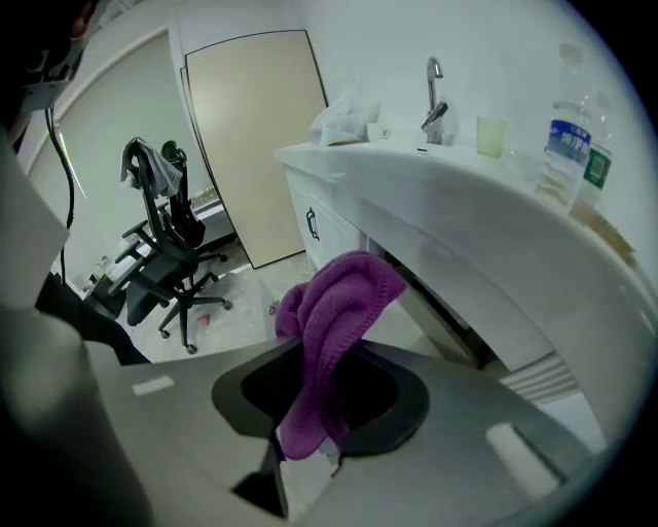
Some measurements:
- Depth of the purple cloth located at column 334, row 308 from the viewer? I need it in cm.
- 8.9 centimeters
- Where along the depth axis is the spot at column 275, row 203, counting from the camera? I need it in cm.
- 104.6 centimeters
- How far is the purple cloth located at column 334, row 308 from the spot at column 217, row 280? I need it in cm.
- 150.0 centimeters
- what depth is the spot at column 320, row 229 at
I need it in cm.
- 52.1 centimeters
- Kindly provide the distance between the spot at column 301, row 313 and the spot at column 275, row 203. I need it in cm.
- 110.3 centimeters
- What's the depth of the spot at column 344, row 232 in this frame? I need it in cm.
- 34.7 centimeters
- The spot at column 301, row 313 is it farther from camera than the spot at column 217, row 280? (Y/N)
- N
